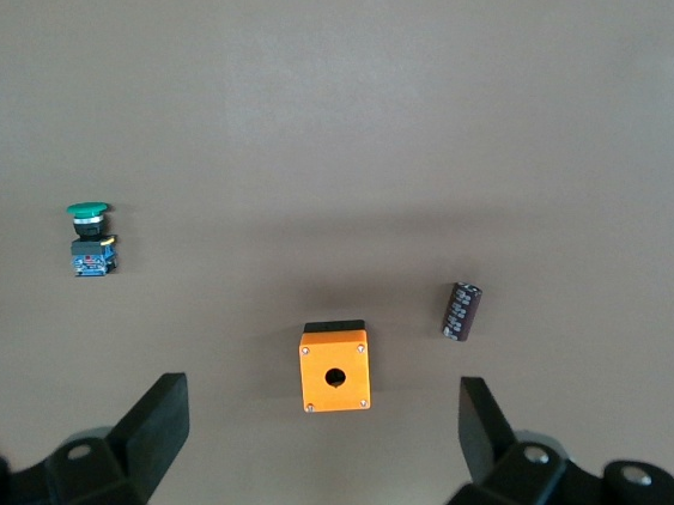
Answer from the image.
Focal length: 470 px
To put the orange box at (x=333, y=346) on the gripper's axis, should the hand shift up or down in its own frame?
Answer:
Down.
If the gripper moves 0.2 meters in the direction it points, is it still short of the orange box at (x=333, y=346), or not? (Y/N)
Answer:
Y.
